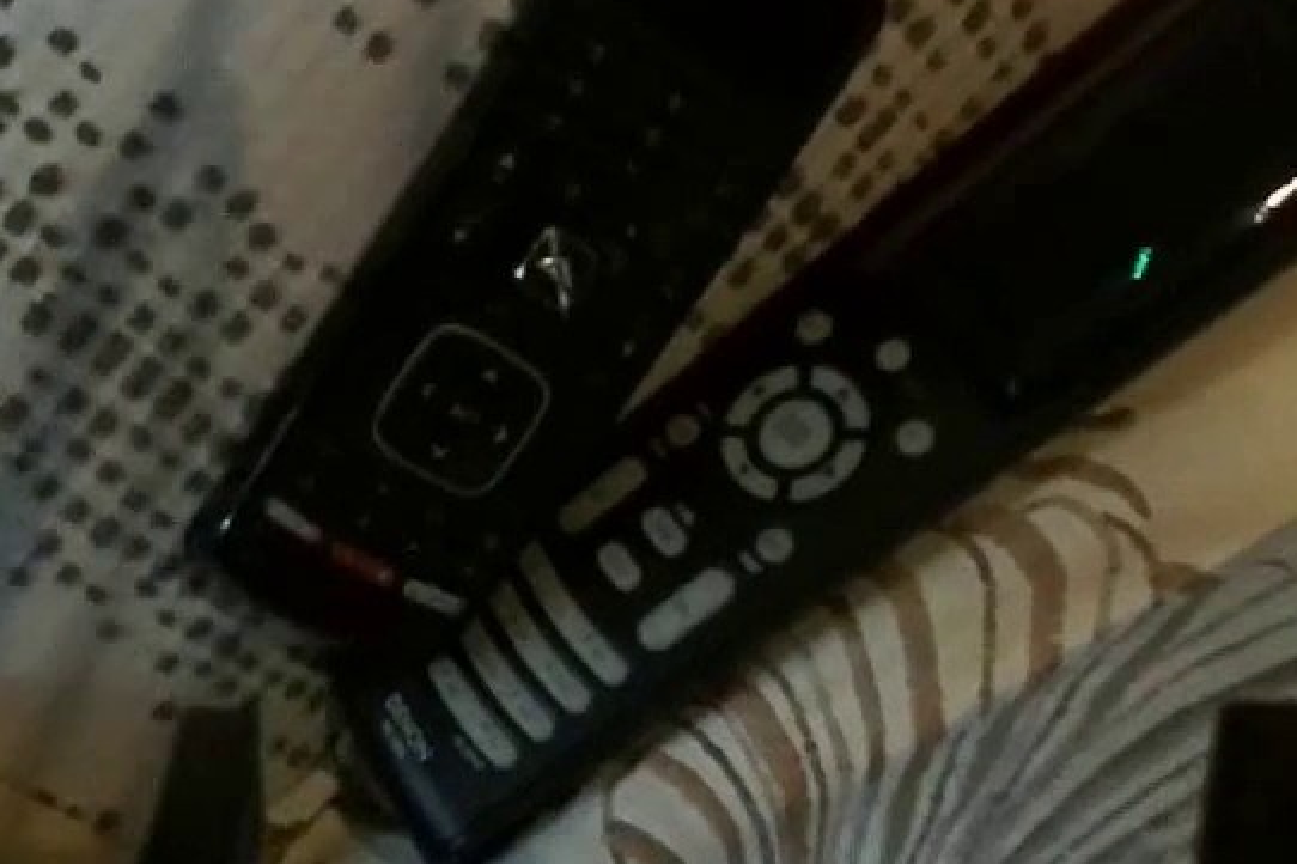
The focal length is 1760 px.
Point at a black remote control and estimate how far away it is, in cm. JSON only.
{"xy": [683, 41], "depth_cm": 29.4}
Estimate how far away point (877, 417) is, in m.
0.313
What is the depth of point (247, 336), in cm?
31.4
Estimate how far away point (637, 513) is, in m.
0.326
